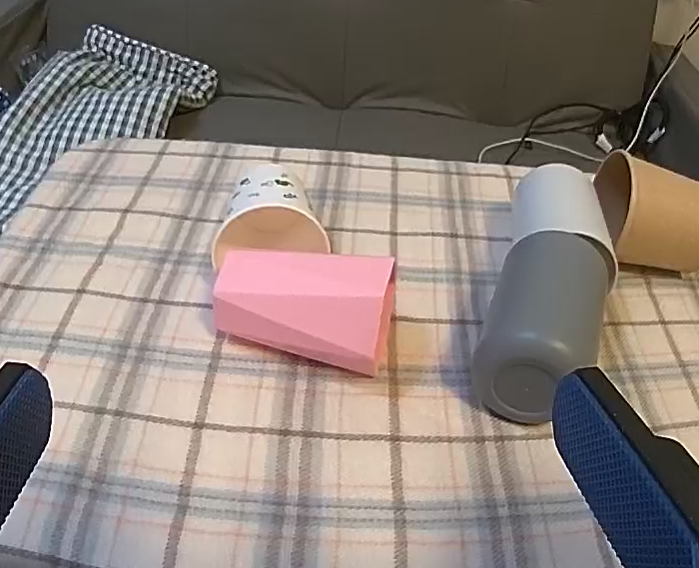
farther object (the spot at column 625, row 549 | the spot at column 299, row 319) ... spot at column 299, row 319
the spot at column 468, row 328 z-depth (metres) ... 0.380
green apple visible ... no
